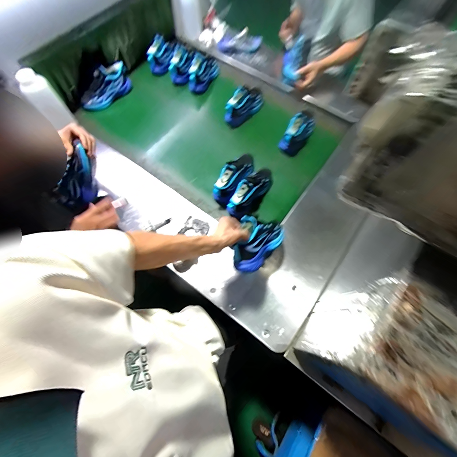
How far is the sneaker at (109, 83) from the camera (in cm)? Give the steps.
Opposite edges: (80, 102), (126, 71)
True size across the view: about 29.2 cm
Size in pixels = sqrt((126 - 80)^2 + (102 - 71)^2) = 55 px
Focal length: about 230 px
Depth = focal length * true size / size in pixels = 230 * 29.2 / 55 = 122.1 cm
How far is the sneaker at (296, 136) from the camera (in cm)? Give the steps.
Opposite edges: (308, 111), (286, 155)
True size across the view: about 21.6 cm
Size in pixels = sqrt((308 - 286)^2 + (155 - 111)^2) = 49 px
Depth = focal length * true size / size in pixels = 230 * 21.6 / 49 = 101.4 cm
